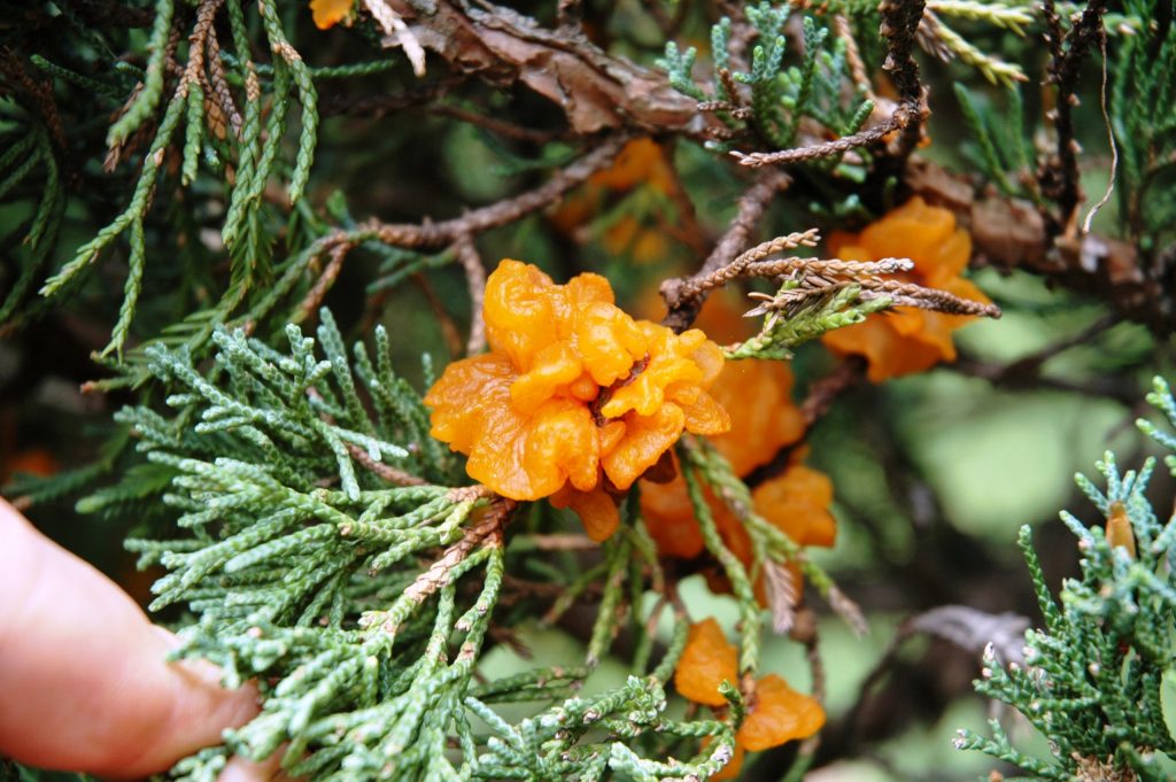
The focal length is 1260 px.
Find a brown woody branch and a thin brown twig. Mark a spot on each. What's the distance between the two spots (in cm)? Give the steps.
Brown woody branch: at (722, 252), depth ≈ 15.6 cm
Thin brown twig: at (825, 146), depth ≈ 14.2 cm
Offset across the image ≈ 1.5 cm
Depth offset = 15.6 - 14.2 = 1.4 cm
Total distance = sqrt(offset across the image^2 + depth offset^2) = sqrt(1.5^2 + 1.4^2) = 2.1 cm
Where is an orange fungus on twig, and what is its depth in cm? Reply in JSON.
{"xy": [573, 394], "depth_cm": 14.0}
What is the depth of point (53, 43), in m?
0.164
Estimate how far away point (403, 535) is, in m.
0.139
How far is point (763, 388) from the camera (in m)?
0.175
